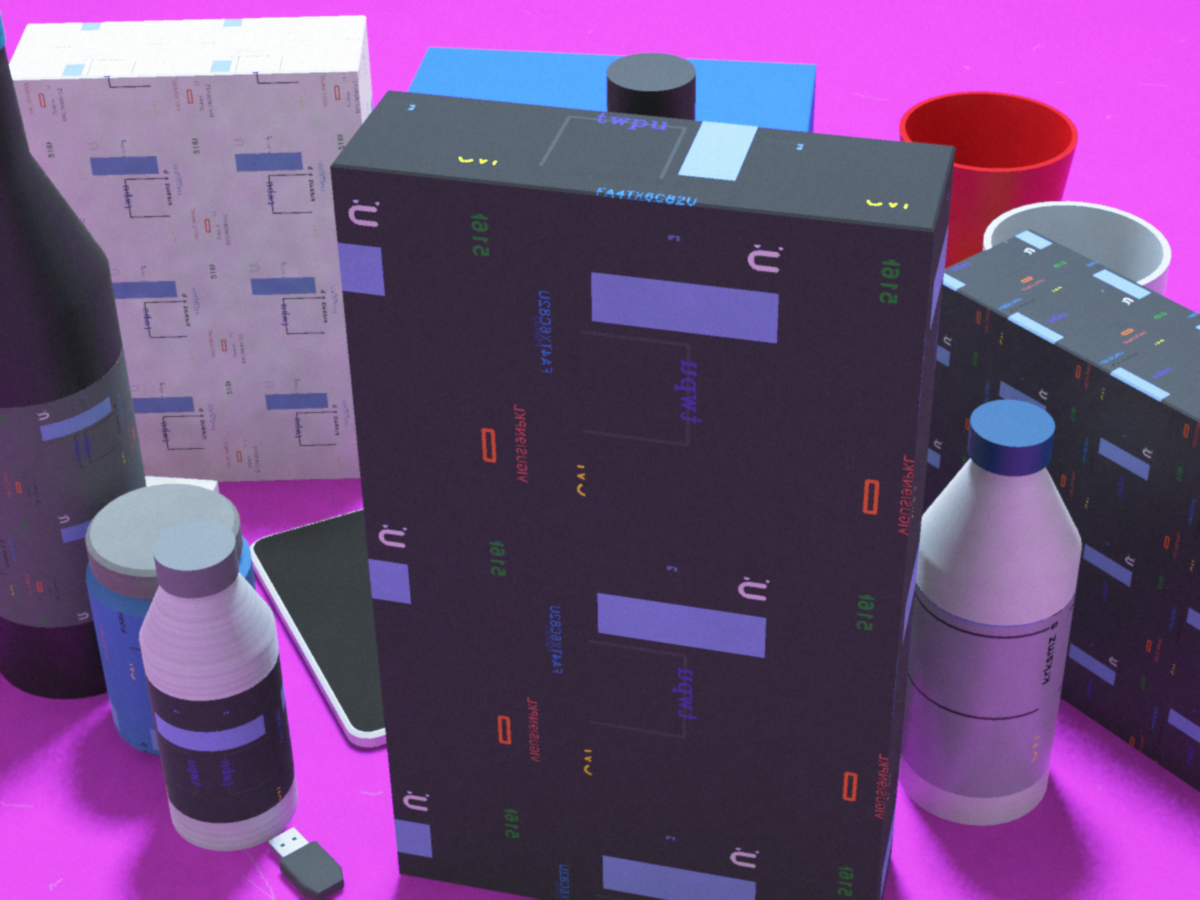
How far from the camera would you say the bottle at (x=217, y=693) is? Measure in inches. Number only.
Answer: 31.2
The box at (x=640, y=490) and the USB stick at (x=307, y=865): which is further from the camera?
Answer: USB stick
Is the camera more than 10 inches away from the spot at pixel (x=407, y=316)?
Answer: yep
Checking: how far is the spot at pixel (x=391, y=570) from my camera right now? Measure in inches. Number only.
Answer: 29.0
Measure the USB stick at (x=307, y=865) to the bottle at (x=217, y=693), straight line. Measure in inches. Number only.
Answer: 3.2
